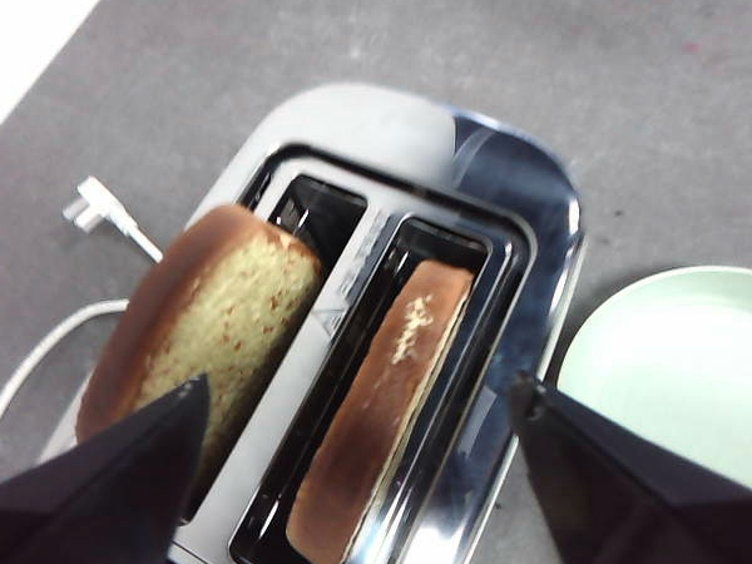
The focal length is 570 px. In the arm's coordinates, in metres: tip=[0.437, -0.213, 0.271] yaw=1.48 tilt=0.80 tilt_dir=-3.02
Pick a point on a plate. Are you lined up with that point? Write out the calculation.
Plate: at (658, 360)
Where the gripper would land if lowered vertically: (383, 415)
Offset right in the picture ~ 0.134 m
Offset up in the picture ~ 0.067 m
Picture right, in the arm's axes = (cos(yaw), sin(yaw)) = (cos(1.48), sin(1.48)) = (0.091, 0.996)
Picture up, in the arm's axes = (-sin(yaw), cos(yaw)) = (-0.996, 0.091)
Move = offset right * picture right + offset up * picture up = 0.134 * (0.091, 0.996) + 0.067 * (-0.996, 0.091) = (-0.055, 0.140) m
New position = tip + move = (0.437, -0.213) + (-0.055, 0.140) = (0.382, -0.073) m
Distance to move = sqrt((-0.055)**2 + 0.140**2) = 0.150 m
Lined up (within 0.02 m)? 0.150 >= 0.02, so no
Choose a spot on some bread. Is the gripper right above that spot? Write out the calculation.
Bread: at (357, 450)
Where the gripper would land if lowered vertically: (383, 415)
Offset right in the picture ~ -0.008 m
Offset up in the picture ~ -0.009 m
Picture right, in the arm's axes = (cos(yaw), sin(yaw)) = (cos(1.48), sin(1.48)) = (0.091, 0.996)
Picture up, in the arm's axes = (-sin(yaw), cos(yaw)) = (-0.996, 0.091)
Move = offset right * picture right + offset up * picture up = -0.008 * (0.091, 0.996) + (-0.009) * (-0.996, 0.091) = (0.008, -0.009) m
New position = tip + move = (0.437, -0.213) + (0.008, -0.009) = (0.445, -0.222) m
Distance to move = sqrt(0.008**2 + (-0.009)**2) = 0.012 m
Lined up (within 0.02 m)? 0.012 < 0.02, so yes
